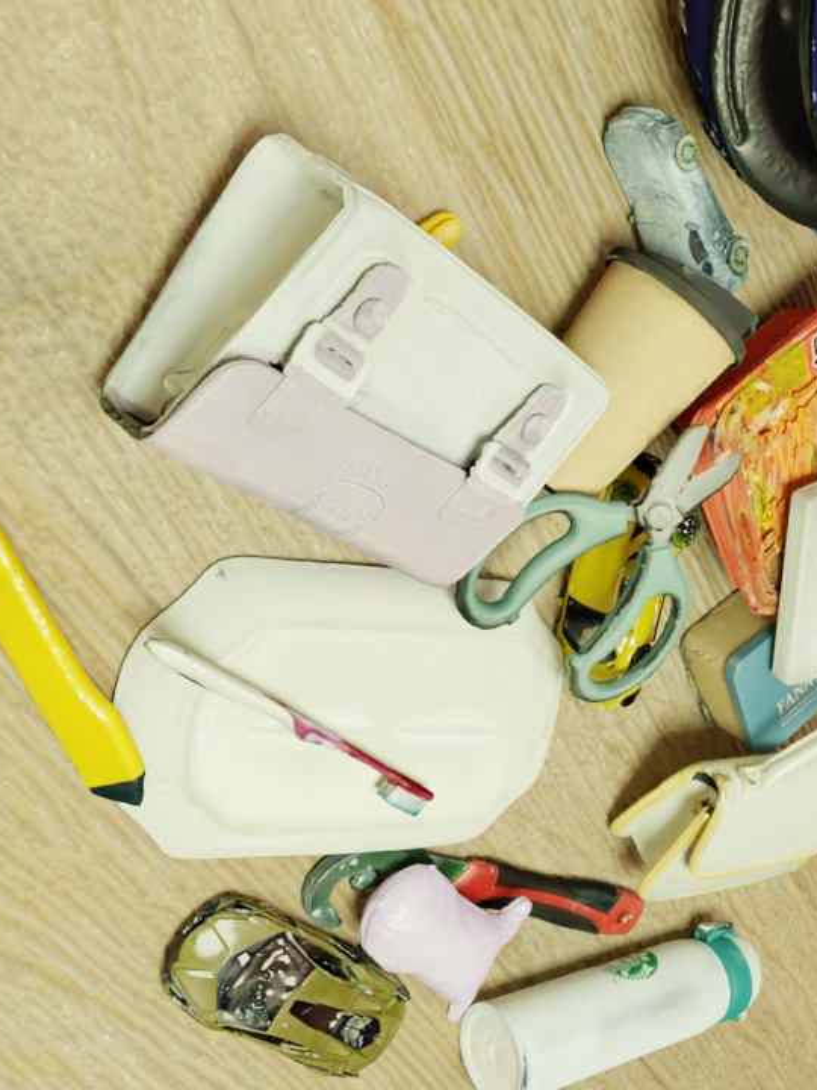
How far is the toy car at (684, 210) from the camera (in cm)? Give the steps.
Endpoints: (635, 105), (728, 291)
True size ~ 11.3 cm
Apparent size = sqrt((728 - 635)**2 + (291 - 105)**2) = 208 px
Focal length ~ 1390 px
Distance = focal length * true size / apparent size = 1390 * 11.3 / 208 = 75.5 cm
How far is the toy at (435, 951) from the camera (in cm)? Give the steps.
Endpoints: (526, 897), (448, 1016)
True size ~ 8.2 cm
Apparent size = sqrt((526 - 448)**2 + (1016 - 897)**2) = 142 px
Distance = focal length * true size / apparent size = 1390 * 8.2 / 142 = 80.3 cm
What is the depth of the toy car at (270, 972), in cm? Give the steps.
Endpoints: (173, 935), (392, 1038)
True size ~ 13.2 cm
Apparent size = sqrt((392 - 173)**2 + (1038 - 935)**2) = 242 px
Distance = focal length * true size / apparent size = 1390 * 13.2 / 242 = 75.8 cm
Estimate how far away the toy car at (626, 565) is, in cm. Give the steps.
Endpoints: (658, 462), (566, 660)
True size ~ 12.6 cm
Apparent size = sqrt((658 - 566)**2 + (660 - 462)**2) = 218 px
Distance = focal length * true size / apparent size = 1390 * 12.6 / 218 = 80.3 cm
